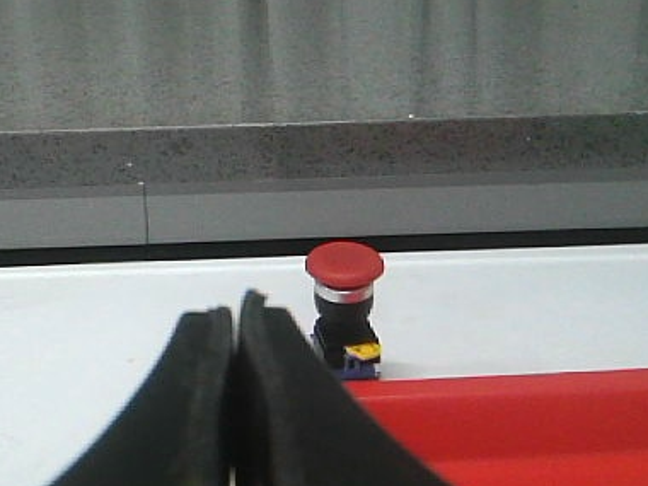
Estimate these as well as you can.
Can the hand, opened 7 centimeters, get around the red button near (347,266)? Write 1 for yes and 0 for no. -> 1
The red button near (347,266) from the red tray near (643,471), distance? -> The distance is about 15.7 centimeters.
What's the z-distance of the red button near (347,266) from the camera? -> About 40.6 centimeters.
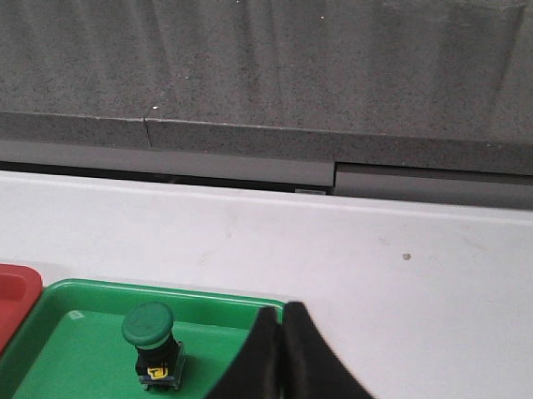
Can the hand, opened 1.5 centimeters, get around the green button near (147,323)? Write 1 for yes and 0 for no. -> 0
The green button near (147,323) from the red tray near (10,288), distance? -> The distance is about 19.6 centimeters.
What's the z-distance of the red tray near (10,288) from the camera? -> About 45.5 centimeters.
